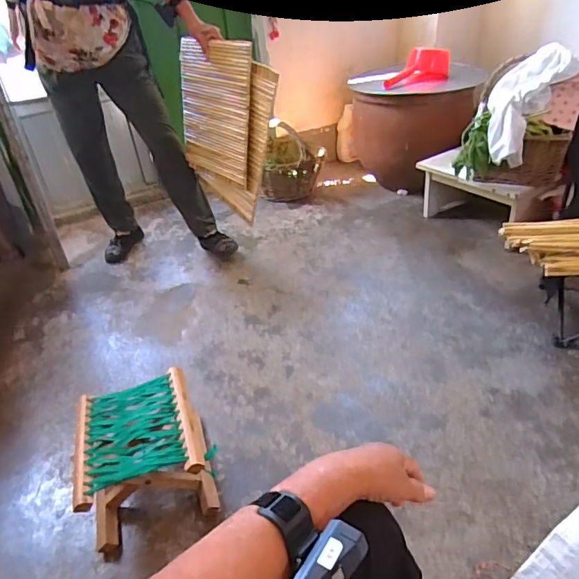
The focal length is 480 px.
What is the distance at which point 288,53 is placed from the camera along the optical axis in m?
2.11

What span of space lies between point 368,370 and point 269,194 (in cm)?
111.6

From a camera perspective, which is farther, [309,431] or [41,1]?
[41,1]

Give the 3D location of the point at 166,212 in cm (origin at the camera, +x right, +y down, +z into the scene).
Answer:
(-55.8, -34.8, 218.0)

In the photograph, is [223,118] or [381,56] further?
[381,56]

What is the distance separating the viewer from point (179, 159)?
166.2 cm

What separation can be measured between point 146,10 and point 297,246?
904 mm

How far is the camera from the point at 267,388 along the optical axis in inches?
49.25

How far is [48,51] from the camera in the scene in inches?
57.44

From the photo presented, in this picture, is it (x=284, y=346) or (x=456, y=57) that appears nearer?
(x=284, y=346)

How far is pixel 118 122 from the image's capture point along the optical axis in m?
2.05

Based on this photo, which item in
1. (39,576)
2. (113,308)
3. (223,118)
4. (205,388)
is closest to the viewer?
(39,576)

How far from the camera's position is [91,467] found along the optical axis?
91.4 cm

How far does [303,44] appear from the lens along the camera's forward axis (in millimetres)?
2116

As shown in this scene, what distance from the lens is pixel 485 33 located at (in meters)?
2.06

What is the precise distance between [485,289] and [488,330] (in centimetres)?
20.6

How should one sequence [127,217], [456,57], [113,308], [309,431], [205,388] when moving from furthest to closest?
[456,57]
[127,217]
[113,308]
[205,388]
[309,431]

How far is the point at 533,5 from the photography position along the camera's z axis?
1.95 metres

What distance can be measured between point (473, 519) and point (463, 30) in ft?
6.60

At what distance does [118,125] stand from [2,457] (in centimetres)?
142.5

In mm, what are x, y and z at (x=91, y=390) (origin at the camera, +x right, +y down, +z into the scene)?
(-539, 274, 1303)

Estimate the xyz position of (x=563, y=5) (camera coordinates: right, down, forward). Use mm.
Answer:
(1056, -1094, 1851)

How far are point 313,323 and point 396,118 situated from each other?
1.00 metres
